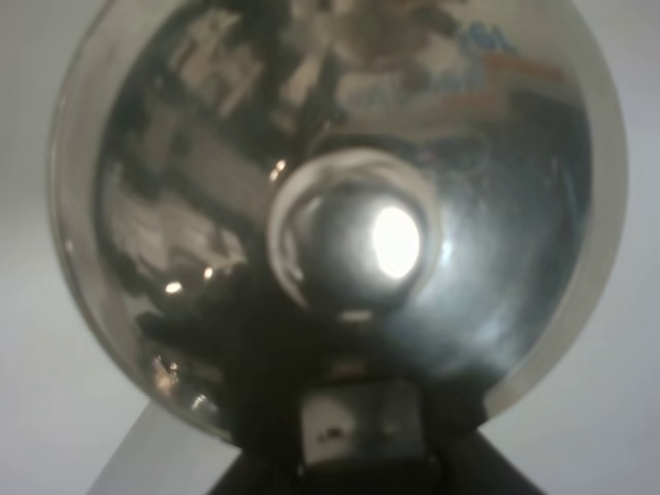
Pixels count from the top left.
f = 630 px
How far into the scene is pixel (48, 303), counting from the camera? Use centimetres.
The depth is 26.1 cm.
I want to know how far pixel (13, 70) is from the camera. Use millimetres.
It's about 176 mm away.
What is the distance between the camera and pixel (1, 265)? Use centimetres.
Maybe 22.7 cm.
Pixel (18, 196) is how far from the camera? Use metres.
The depth is 0.209 m.
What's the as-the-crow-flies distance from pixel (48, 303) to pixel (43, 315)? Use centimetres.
Straight line: 0.7 cm.
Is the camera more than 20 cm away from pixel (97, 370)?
Yes
